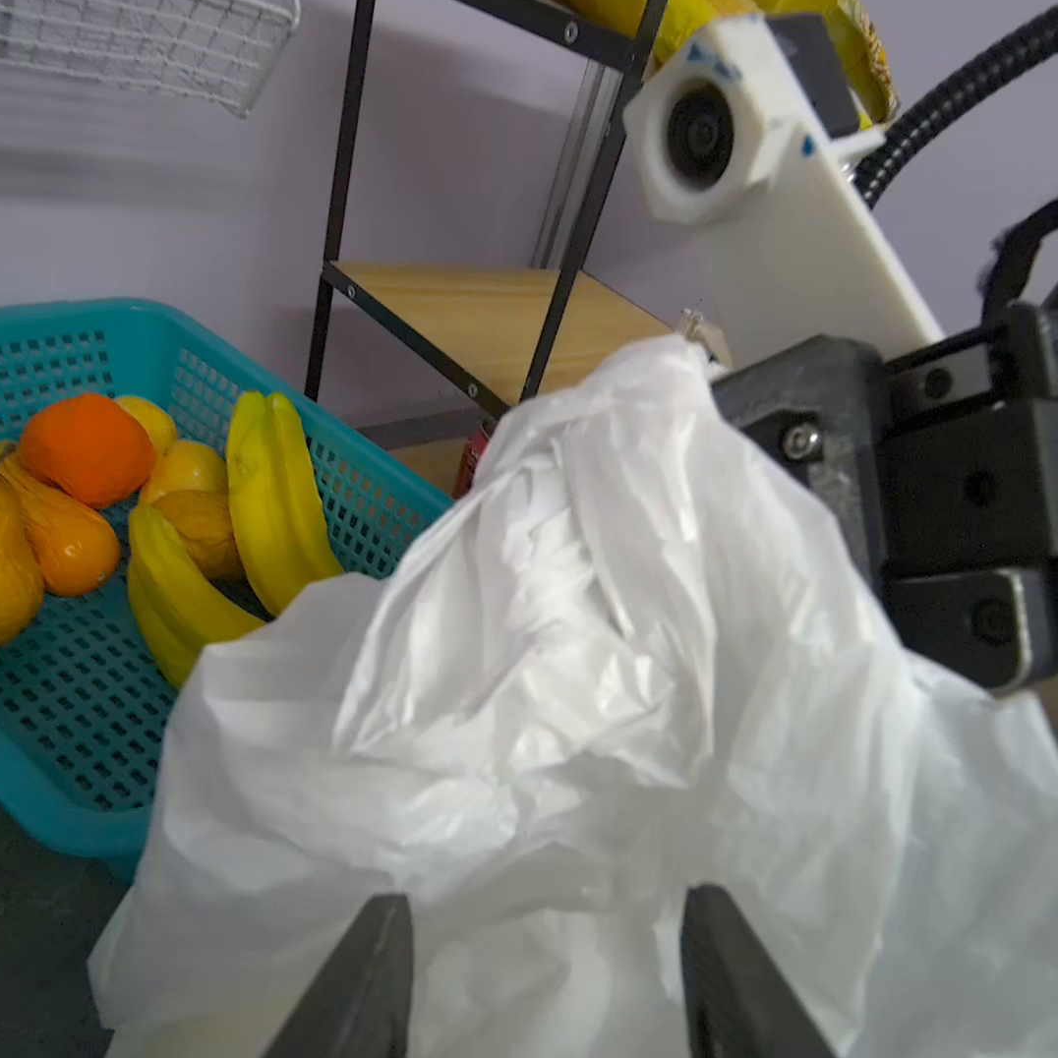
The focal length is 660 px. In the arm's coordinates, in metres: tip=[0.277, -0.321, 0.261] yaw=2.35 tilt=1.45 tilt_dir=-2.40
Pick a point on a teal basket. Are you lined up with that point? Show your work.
Teal basket: at (47, 708)
Spot straight below the gripper: below the picture
Error right in the picture ≈ -0.194 m
Error up in the picture ≈ 0.199 m
Picture right, in the arm's axes = (cos(yaw), sin(yaw)) = (cos(2.35), sin(2.35)) = (-0.703, 0.711)
Picture up, in the arm's axes = (-sin(yaw), cos(yaw)) = (-0.711, -0.703)
Move = error right · picture right + error up · picture up = -0.194 · (-0.703, 0.711) + 0.199 · (-0.711, -0.703) = (-0.005, -0.278) m
Goal = tip + move = (0.277, -0.321) + (-0.005, -0.278) = (0.272, -0.599) m
Length of the move = √((-0.005)² + (-0.278)²) = 0.278 m
Lined up (within 0.02 m)? 0.278 ≥ 0.02, so no
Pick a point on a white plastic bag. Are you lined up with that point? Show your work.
White plastic bag: at (624, 704)
Spot straight below the gripper: below the picture
Error right in the picture ≈ 0.005 m
Error up in the picture ≈ 0.015 m
Picture right, in the arm's axes = (cos(yaw), sin(yaw)) = (cos(2.35), sin(2.35)) = (-0.703, 0.711)
Picture up, in the arm's axes = (-sin(yaw), cos(yaw)) = (-0.711, -0.703)
Move = error right · picture right + error up · picture up = 0.005 · (-0.703, 0.711) + 0.015 · (-0.711, -0.703) = (-0.014, -0.007) m
Goal = tip + move = (0.277, -0.321) + (-0.014, -0.007) = (0.263, -0.328) m
Length of the move = √((-0.014)² + (-0.007)²) = 0.016 m
Lined up (within 0.02 m)? 0.016 < 0.02, so yes
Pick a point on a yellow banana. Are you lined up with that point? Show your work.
Yellow banana: at (277, 511)
Spot straight below the gripper: below the picture
Error right in the picture ≈ -0.115 m
Error up in the picture ≈ 0.308 m
Picture right, in the arm's axes = (cos(yaw), sin(yaw)) = (cos(2.35), sin(2.35)) = (-0.703, 0.711)
Picture up, in the arm's axes = (-sin(yaw), cos(yaw)) = (-0.711, -0.703)
Move = error right · picture right + error up · picture up = -0.115 · (-0.703, 0.711) + 0.308 · (-0.711, -0.703) = (-0.138, -0.298) m
Goal = tip + move = (0.277, -0.321) + (-0.138, -0.298) = (0.139, -0.619) m
Length of the move = √((-0.138)² + (-0.298)²) = 0.328 m
Lined up (within 0.02 m)? 0.328 ≥ 0.02, so no
